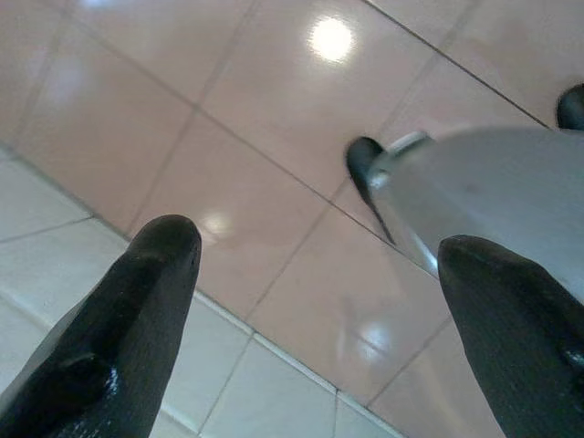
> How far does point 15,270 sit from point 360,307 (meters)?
0.566 metres
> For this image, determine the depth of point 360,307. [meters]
0.724 metres
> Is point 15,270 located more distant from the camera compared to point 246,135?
no
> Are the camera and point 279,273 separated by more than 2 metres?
no
